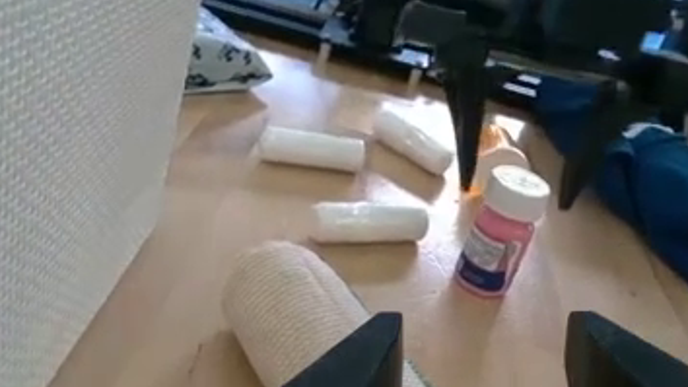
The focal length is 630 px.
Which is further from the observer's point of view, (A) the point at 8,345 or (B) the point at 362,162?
(B) the point at 362,162

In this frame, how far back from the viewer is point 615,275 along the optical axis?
46.8cm

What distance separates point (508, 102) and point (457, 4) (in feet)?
1.050

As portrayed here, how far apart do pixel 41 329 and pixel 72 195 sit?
55mm

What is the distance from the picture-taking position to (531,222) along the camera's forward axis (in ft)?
1.252

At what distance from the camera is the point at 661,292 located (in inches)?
18.24

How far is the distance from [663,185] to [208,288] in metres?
0.388

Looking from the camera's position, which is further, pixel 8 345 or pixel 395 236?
pixel 395 236

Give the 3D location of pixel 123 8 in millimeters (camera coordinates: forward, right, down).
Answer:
(237, -78, -65)

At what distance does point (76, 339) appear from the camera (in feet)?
0.971

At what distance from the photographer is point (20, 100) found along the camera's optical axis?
18.3cm

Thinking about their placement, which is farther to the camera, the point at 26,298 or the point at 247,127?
the point at 247,127

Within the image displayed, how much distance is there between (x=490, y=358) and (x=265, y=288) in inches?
5.65

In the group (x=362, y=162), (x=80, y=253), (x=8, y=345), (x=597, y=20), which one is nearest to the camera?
(x=8, y=345)

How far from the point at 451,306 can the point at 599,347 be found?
1.030 feet

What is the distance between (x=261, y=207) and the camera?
44.3cm

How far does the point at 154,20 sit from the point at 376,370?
232 millimetres

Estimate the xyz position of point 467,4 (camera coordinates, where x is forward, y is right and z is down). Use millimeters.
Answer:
(1012, 200, -301)

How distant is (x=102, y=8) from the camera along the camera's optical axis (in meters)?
0.218

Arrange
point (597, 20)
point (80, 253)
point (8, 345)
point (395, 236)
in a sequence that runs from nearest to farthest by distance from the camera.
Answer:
point (8, 345) < point (80, 253) < point (597, 20) < point (395, 236)

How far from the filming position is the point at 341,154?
505 millimetres

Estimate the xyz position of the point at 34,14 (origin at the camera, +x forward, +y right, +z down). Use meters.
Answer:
(0.175, -0.080, -0.046)

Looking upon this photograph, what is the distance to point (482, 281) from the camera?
1.317 ft
